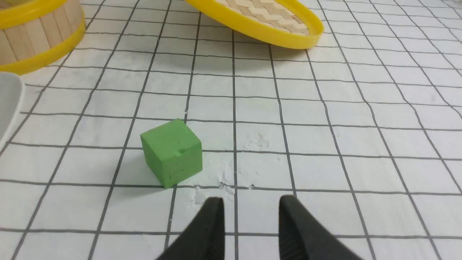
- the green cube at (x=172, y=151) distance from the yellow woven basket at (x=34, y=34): 23 cm.
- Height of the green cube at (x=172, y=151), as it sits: 4 cm.
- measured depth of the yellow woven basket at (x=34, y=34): 34 cm.
